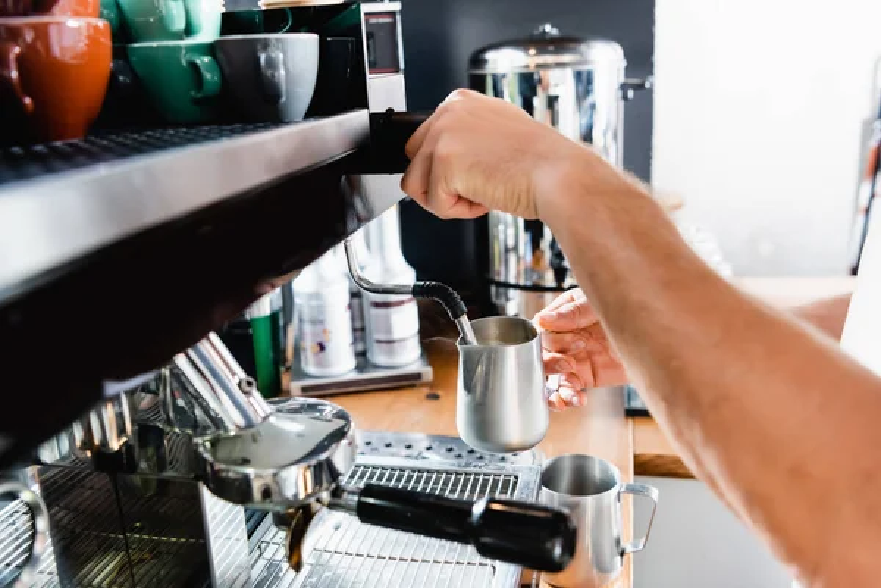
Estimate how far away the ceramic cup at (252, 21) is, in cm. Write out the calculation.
Opposite edges: (221, 23), (293, 20)
Actual span ≈ 5.2 cm
Span in the image = √((293 − 221)² + (23 − 20)²) = 72 px
Focal length ≈ 830 px
Depth = focal length × actual span ÷ span in the image = 830 × 5.2 ÷ 72 = 59.9 cm
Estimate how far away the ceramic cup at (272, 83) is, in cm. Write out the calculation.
Opposite edges: (215, 57), (319, 57)
Actual span ≈ 5.9 cm
Span in the image = 319 − 215 = 104 px
Depth = focal length × actual span ÷ span in the image = 830 × 5.9 ÷ 104 = 47.1 cm
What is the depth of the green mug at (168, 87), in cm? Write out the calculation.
Opposite edges: (132, 70), (220, 71)
Actual span ≈ 5.0 cm
Span in the image = √((220 − 132)² + (71 − 70)²) = 88 px
Depth = focal length × actual span ÷ span in the image = 830 × 5.0 ÷ 88 = 47.2 cm
